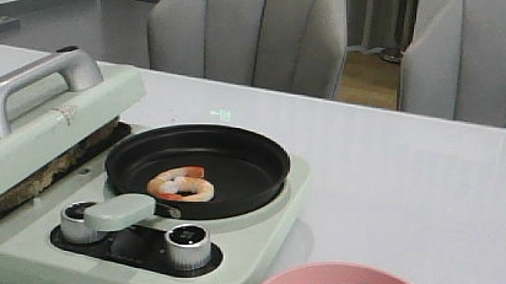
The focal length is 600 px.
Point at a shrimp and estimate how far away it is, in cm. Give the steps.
Pixel: (182, 183)
Edges: (147, 183), (210, 183)
Span in the image = 210 - 147 = 63 px
Actual span ≈ 5.5 cm
Depth = focal length * actual span / span in the image = 600 * 5.5 / 63 = 52.4 cm
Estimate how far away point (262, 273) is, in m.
0.462
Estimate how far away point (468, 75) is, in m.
1.284
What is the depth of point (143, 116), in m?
0.846
